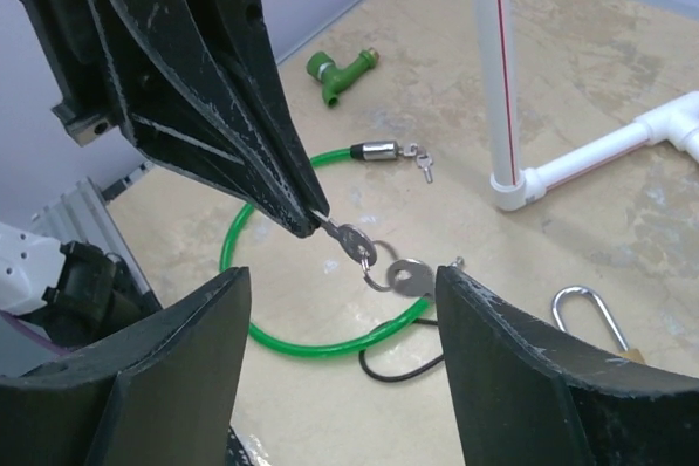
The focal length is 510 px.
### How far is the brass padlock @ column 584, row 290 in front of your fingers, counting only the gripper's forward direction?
17.1 centimeters

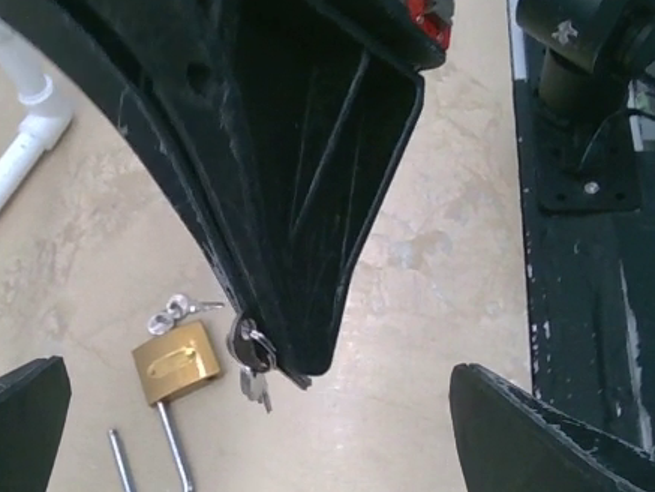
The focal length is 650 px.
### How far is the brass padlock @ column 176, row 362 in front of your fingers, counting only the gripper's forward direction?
17.7 centimeters

